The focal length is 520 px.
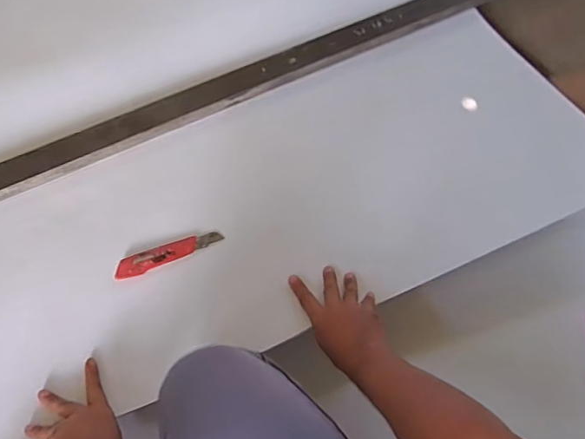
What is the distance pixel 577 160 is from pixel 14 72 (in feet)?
3.22

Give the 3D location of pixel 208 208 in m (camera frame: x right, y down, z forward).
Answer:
(-0.135, -0.016, 0.802)

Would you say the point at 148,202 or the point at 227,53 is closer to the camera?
the point at 148,202

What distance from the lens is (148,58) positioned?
3.232 ft

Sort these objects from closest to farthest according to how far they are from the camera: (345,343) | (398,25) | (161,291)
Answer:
1. (345,343)
2. (161,291)
3. (398,25)

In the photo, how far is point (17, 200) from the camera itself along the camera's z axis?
78.1cm

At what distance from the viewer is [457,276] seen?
875 mm

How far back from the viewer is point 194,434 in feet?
1.73

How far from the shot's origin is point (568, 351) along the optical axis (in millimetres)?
827

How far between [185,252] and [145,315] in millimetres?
112

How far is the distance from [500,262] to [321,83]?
419 millimetres

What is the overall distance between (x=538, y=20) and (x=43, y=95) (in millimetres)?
985

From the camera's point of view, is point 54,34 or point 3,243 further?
point 54,34

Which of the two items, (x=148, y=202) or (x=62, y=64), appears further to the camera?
(x=62, y=64)

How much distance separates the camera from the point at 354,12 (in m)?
1.00

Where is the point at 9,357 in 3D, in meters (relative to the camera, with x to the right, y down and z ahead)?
(-0.476, 0.232, 0.807)

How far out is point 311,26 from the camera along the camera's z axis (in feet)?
3.32

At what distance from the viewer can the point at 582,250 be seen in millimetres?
884

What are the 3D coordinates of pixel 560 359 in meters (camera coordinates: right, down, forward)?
(0.394, 0.212, 0.826)

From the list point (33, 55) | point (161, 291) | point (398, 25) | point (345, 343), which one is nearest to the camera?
point (345, 343)

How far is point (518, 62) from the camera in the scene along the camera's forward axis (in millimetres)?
974

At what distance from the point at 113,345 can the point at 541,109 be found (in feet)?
2.65

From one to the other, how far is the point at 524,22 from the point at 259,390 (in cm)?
97.7
